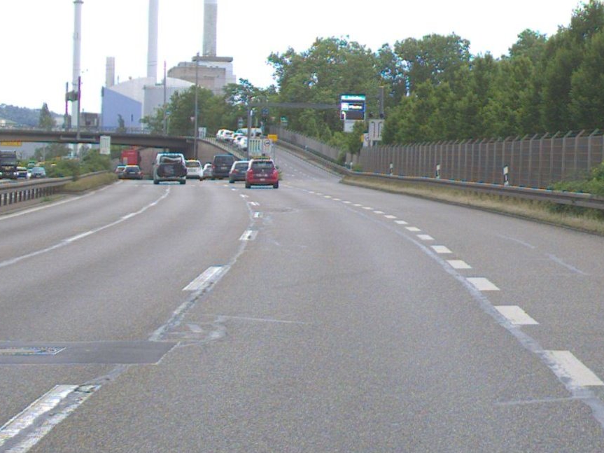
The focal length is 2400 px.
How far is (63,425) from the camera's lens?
13.9 meters

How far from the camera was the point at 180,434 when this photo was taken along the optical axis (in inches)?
528

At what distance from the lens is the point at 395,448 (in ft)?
41.2

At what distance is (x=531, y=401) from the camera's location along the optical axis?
14.9 metres

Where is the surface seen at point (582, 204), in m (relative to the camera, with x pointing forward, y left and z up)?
(59.69, -7.02, 0.56)

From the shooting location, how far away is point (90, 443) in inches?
511

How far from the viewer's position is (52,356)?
60.4 feet

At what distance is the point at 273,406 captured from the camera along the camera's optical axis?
14.8m

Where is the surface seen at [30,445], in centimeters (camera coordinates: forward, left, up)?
(1284, 144, -115)

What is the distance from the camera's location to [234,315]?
77.0 feet

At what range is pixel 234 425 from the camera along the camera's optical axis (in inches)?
544
